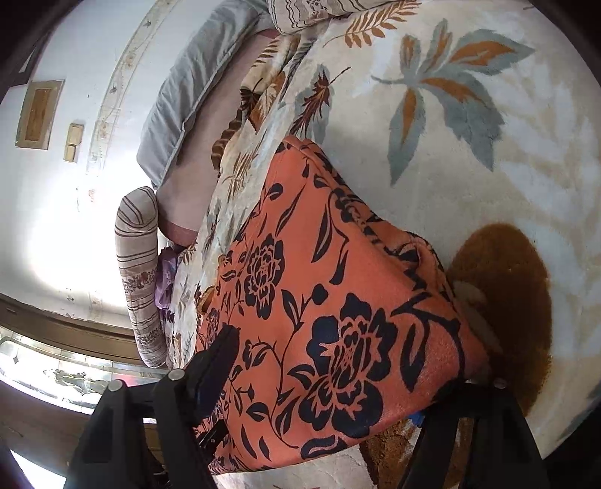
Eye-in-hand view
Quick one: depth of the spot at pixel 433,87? 10.2 cm.
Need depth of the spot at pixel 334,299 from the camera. 11.5 cm.
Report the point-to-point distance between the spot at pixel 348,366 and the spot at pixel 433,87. 17.7 cm.
